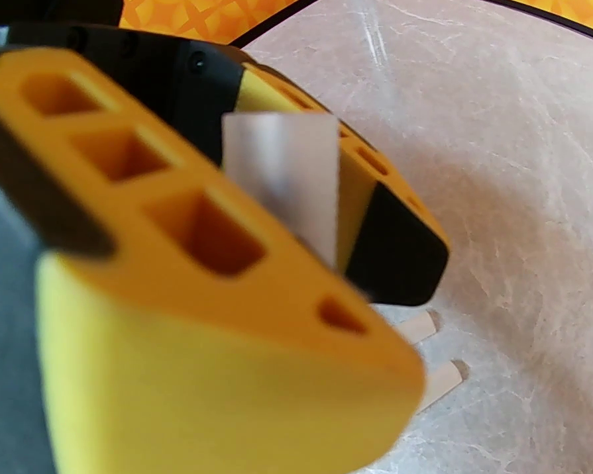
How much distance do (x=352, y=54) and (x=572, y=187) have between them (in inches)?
11.41

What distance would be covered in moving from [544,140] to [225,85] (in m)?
0.318

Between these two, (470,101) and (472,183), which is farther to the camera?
(470,101)

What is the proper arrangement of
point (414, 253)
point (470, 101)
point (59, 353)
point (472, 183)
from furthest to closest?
point (470, 101) > point (472, 183) > point (414, 253) > point (59, 353)

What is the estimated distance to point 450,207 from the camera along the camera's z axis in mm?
314

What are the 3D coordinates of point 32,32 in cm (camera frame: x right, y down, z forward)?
(-4.7, -3.9, 6.3)

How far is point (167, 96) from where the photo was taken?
0.345 feet

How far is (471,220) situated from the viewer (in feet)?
0.987

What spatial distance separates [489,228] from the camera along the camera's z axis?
29.2 centimetres

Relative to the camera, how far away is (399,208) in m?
0.088

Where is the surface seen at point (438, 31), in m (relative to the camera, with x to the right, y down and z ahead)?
(0.168, -0.244, 0.459)

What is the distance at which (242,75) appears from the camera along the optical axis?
98 millimetres

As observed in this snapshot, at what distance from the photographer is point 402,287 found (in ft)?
0.310

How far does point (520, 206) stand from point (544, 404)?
144 mm

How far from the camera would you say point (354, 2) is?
56.4 centimetres

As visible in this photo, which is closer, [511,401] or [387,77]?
[511,401]

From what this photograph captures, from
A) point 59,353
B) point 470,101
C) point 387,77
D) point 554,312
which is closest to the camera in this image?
point 59,353

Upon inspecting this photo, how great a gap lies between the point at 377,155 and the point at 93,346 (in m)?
0.080

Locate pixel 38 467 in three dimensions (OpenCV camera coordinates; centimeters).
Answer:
(-2.7, 2.4, 3.6)

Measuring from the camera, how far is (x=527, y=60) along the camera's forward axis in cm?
38.8

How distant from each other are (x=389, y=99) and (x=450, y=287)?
0.208 metres

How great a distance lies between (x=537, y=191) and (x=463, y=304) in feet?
0.366
